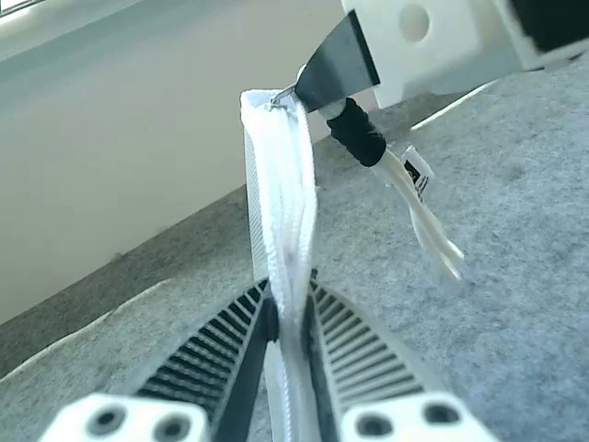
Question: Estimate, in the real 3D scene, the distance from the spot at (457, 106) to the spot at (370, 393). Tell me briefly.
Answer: It's about 20.0 inches.

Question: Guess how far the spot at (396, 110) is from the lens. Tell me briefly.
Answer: 22.1 inches.

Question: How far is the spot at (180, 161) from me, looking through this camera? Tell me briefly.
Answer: Close to 19.3 inches.

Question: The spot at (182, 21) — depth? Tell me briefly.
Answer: Roughly 16.9 inches from the viewpoint.

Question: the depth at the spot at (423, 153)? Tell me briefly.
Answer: Close to 18.5 inches.

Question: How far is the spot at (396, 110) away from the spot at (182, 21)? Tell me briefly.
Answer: 11.4 inches or so.

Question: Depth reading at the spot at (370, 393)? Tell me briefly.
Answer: It's 3.3 inches away.

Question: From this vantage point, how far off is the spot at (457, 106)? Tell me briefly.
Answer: The camera is 20.5 inches from the spot at (457, 106).

